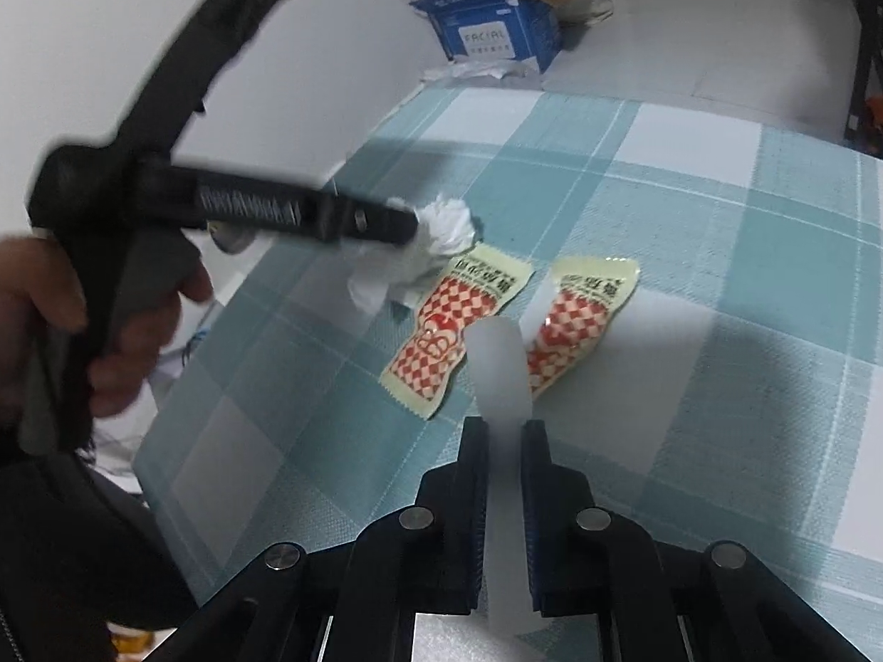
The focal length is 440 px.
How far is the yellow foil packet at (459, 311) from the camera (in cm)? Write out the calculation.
Actual size: about 8.3 cm
Edge pixels: (397, 399), (502, 252)
Size in pixels = sqrt((502 - 397)^2 + (399 - 252)^2) = 181 px
Distance = focal length * actual size / size in pixels = 440 * 8.3 / 181 = 20.2 cm
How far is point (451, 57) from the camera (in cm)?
118.6
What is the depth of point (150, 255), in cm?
11.0
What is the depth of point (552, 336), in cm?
16.7
